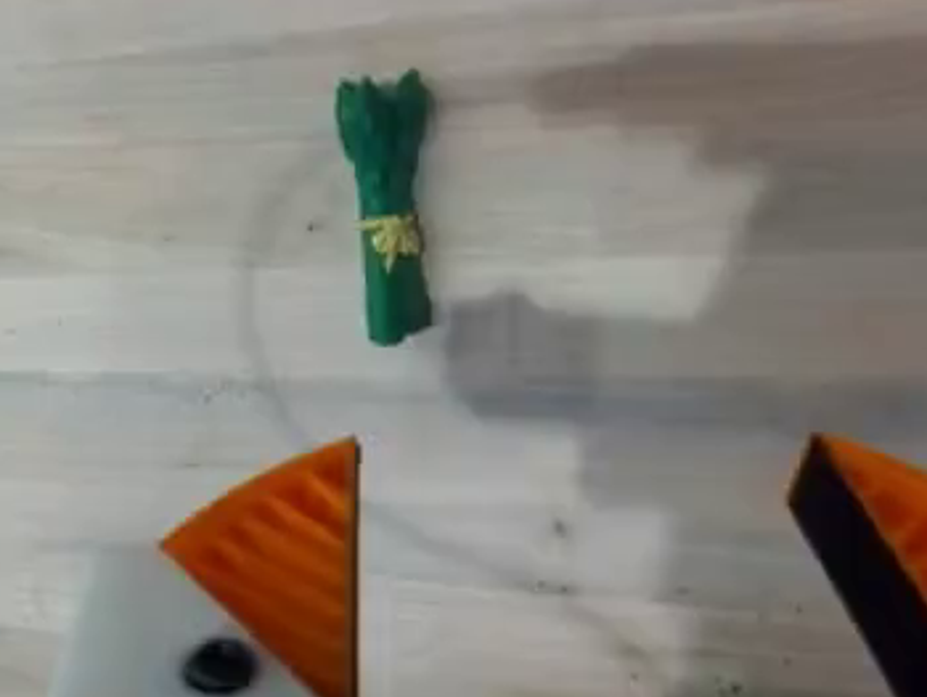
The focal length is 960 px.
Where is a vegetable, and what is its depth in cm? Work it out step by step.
Pixel: (388, 205)
Edges: (382, 83), (385, 346)
Size in pixels = sqrt((385 - 382)^2 + (346 - 83)^2) = 263 px
Physical size ≈ 9.7 cm
Distance from the camera = focal length * physical size / size in pixels = 960 * 9.7 / 263 = 35.4 cm
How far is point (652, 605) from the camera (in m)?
0.392
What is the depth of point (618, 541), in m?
0.391
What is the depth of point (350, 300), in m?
0.405
